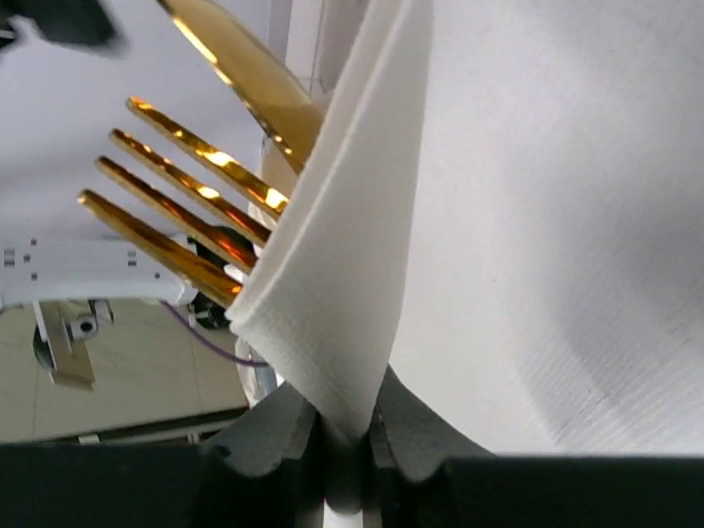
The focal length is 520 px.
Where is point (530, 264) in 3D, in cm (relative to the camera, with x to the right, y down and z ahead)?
(9.4, 0.0, 27.5)

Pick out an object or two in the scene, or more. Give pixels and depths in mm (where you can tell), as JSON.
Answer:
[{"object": "utensils", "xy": [180, 183]}, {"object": "paper napkin", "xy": [547, 216], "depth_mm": 262}]

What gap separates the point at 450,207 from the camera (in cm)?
34.6

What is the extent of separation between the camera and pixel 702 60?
0.19m

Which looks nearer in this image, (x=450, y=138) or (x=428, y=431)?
(x=428, y=431)

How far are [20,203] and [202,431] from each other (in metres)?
2.20

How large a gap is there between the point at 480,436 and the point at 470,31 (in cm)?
24.8

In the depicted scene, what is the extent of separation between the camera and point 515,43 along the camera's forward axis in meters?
0.28

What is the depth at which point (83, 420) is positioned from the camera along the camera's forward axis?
263.2 centimetres

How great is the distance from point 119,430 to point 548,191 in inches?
113.30

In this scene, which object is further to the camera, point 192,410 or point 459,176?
point 192,410

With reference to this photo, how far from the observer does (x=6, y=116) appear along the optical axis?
0.71m

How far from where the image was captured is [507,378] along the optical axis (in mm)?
300

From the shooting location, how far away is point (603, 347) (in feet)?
0.76

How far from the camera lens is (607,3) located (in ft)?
0.73

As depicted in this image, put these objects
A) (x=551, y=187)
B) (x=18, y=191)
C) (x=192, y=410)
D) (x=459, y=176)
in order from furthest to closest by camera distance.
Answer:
(x=192, y=410) → (x=18, y=191) → (x=459, y=176) → (x=551, y=187)

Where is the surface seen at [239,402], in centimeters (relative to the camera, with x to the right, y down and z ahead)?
(-63.6, 77.9, 289.4)
